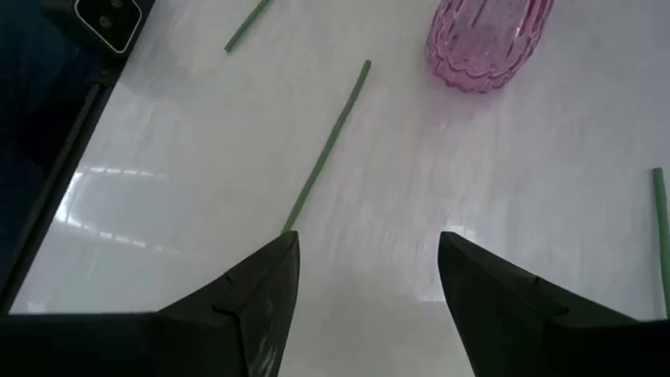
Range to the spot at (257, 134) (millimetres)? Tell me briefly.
Around 241 mm.
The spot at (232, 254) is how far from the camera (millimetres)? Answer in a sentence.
That's 216 mm.
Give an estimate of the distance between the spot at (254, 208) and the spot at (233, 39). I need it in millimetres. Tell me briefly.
Roughly 141 mm.
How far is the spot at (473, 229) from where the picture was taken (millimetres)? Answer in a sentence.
The depth is 213 mm.
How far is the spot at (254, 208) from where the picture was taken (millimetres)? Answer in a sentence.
Its depth is about 225 mm.
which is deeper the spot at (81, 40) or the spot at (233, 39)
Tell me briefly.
Looks like the spot at (233, 39).
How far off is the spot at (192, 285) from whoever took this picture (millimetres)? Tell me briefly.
Around 212 mm.
